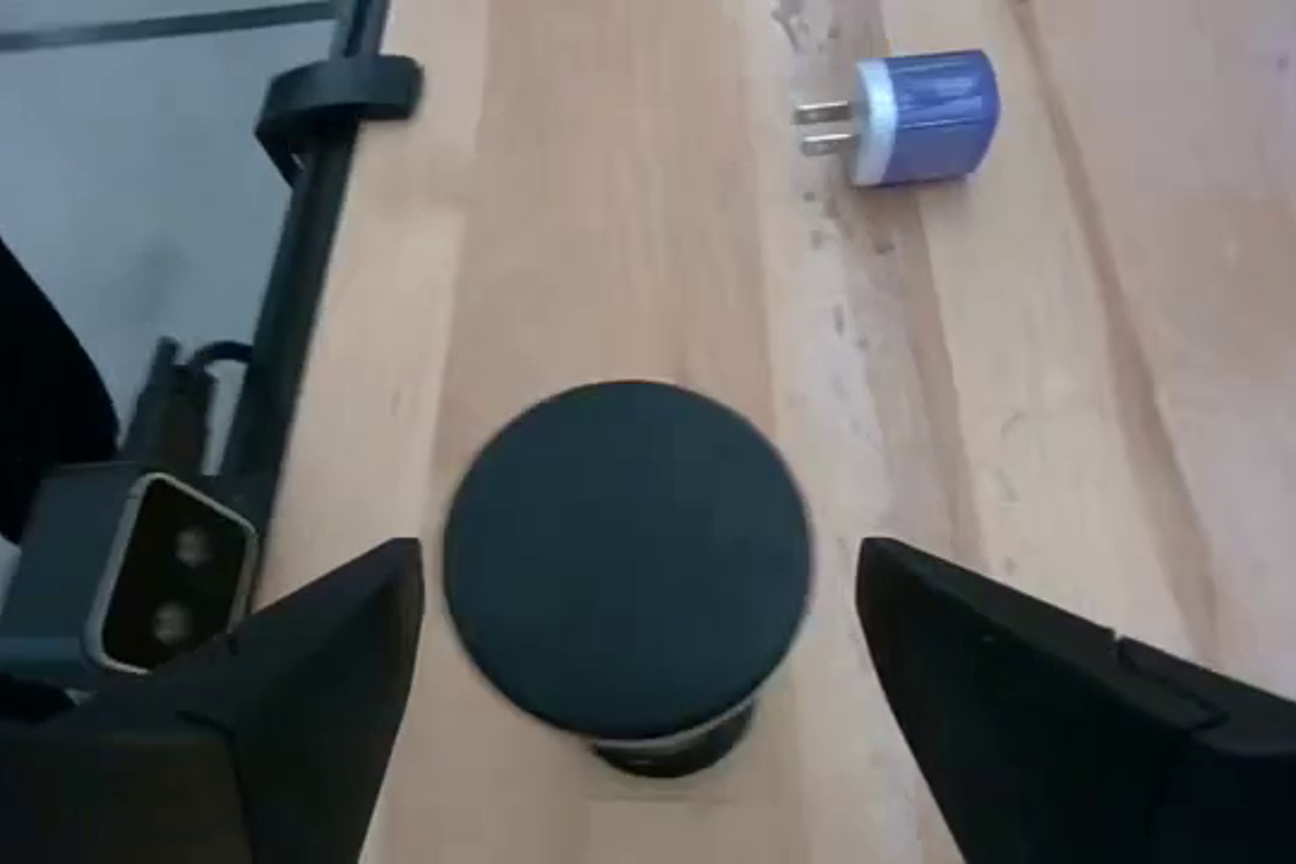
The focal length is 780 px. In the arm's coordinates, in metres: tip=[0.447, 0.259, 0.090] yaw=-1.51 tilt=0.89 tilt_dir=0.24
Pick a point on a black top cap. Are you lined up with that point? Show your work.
Black top cap: at (627, 565)
Where the gripper would land if lowered vertically: (638, 572)
Gap right in the picture: about 0.001 m
Gap up in the picture: about -0.005 m
Picture right, in the arm's axes = (cos(yaw), sin(yaw)) = (cos(-1.51), sin(-1.51)) = (0.061, -0.998)
Picture up, in the arm's axes = (-sin(yaw), cos(yaw)) = (0.998, 0.061)
Move = gap right * picture right + gap up * picture up = 0.001 * (0.061, -0.998) + (-0.005) * (0.998, 0.061) = (-0.005, -0.001) m
Target = tip + move = (0.447, 0.259) + (-0.005, -0.001) = (0.442, 0.258) m
Length of the move = sqrt((-0.005)^2 + (-0.001)^2) = 0.005 m
Lined up (within 0.02 m)? 0.005 < 0.02, so yes
